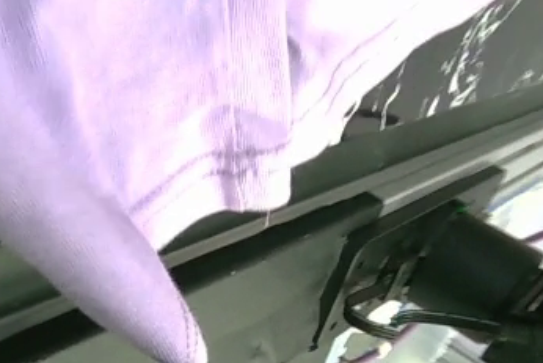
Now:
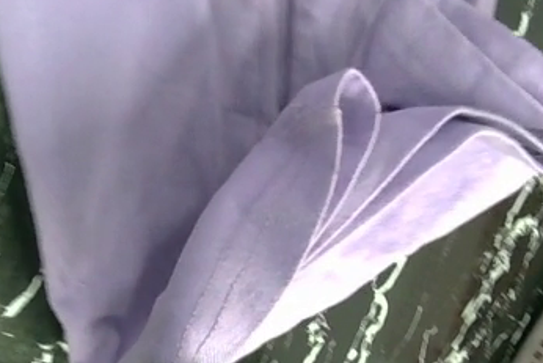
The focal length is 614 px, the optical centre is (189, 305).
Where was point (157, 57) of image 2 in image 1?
out of view
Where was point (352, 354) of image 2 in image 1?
out of view
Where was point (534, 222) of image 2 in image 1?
out of view
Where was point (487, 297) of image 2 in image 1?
out of view
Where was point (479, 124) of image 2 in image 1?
out of view
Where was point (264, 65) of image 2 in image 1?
out of view
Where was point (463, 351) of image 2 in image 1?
out of view
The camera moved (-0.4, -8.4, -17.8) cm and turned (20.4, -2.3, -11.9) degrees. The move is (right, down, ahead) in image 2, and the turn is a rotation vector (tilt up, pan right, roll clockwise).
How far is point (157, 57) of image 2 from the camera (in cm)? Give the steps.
Same point in image 1: out of view, so can't triangulate
Depth by eye ≈ 19.8 cm
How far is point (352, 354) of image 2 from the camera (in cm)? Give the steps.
Same point in image 1: out of view, so can't triangulate
Depth by eye ≈ 37.9 cm
